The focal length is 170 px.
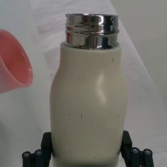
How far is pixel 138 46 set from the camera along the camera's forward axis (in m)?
0.743

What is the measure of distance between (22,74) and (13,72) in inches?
0.49

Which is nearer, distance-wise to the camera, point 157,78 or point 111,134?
point 111,134

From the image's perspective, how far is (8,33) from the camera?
7.55 inches

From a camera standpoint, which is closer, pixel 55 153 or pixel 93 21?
pixel 93 21

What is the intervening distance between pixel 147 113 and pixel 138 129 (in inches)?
2.22

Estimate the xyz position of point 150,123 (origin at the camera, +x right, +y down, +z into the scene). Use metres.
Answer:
(0.202, 0.119, 0.526)

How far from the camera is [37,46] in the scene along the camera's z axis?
1.905 ft

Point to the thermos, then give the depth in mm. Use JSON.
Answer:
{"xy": [87, 107], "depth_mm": 128}

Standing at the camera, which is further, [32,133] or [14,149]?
[32,133]

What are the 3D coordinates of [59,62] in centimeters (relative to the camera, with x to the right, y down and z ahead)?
(-9.4, -8.1, 66.6)

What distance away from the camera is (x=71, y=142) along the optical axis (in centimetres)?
14.2

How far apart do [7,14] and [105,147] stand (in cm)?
43.3

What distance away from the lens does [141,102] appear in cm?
55.1

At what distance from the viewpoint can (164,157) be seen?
49.2 centimetres

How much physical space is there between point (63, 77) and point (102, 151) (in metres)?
0.069

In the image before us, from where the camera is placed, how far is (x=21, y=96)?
34.7cm

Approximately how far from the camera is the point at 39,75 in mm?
496
